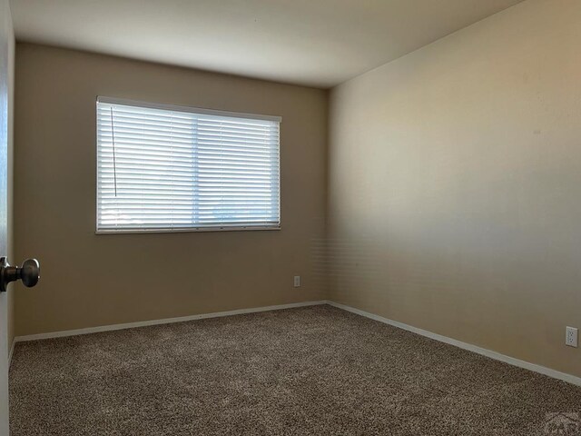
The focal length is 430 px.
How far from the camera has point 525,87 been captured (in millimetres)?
2975

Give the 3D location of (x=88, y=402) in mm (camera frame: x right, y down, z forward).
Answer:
(-1141, 1043, 2422)

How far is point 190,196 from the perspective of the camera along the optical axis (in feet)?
14.3

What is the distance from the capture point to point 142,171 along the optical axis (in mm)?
4090

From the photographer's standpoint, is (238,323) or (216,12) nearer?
(216,12)

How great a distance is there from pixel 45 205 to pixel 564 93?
4044mm

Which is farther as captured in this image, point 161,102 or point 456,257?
point 161,102

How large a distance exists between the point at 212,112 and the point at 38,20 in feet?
5.51

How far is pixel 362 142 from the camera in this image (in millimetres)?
4570

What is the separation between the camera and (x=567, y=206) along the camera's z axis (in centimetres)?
273

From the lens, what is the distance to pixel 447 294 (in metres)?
3.59

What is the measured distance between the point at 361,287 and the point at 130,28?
3.23 meters

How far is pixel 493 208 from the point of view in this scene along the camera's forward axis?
3193 millimetres

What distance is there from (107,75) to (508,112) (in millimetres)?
3404

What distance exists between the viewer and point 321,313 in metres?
4.58

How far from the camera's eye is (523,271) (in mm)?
2982

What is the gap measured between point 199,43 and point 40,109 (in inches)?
58.3

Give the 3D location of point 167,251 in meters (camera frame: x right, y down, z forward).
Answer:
(-1.21, 0.33, 4.21)

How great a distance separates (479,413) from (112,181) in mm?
3436

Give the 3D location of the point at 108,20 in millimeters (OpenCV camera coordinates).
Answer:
(-1358, -1473, 3199)

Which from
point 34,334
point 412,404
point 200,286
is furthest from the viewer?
point 200,286

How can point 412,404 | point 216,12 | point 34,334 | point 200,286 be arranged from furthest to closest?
point 200,286 → point 34,334 → point 216,12 → point 412,404
